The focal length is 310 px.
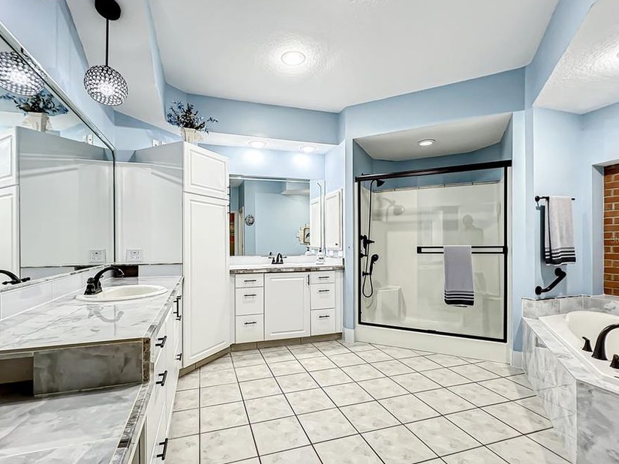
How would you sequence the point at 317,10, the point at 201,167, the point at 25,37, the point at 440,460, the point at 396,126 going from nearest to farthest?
the point at 25,37 → the point at 440,460 → the point at 317,10 → the point at 201,167 → the point at 396,126

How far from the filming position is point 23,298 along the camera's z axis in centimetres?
122

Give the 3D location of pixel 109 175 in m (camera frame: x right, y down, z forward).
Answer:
(-1.65, -0.46, 2.50)

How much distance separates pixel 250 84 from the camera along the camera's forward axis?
307 cm

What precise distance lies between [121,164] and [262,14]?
168 cm

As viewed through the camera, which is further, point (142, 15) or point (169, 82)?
point (169, 82)

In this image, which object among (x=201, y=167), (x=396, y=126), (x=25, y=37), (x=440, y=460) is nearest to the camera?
(x=25, y=37)

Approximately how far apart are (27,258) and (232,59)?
2153mm

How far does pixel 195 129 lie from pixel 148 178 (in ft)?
2.00

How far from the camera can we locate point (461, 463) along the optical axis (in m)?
1.60

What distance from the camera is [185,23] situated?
2.19 metres

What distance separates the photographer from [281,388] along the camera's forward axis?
2364 mm

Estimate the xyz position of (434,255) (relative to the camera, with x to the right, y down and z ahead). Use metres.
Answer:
(1.38, 0.26, 3.56)

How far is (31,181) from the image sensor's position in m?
1.32

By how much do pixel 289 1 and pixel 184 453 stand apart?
275 centimetres

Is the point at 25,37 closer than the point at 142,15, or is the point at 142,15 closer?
the point at 25,37

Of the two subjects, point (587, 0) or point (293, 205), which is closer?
point (587, 0)

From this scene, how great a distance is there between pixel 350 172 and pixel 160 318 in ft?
9.18

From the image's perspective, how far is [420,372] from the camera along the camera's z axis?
2714 mm

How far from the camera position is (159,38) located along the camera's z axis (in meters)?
2.34

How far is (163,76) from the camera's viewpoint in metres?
2.81

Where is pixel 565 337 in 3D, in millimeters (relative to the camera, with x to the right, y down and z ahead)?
(1732, 722, 2212)

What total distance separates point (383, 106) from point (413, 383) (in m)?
2.70
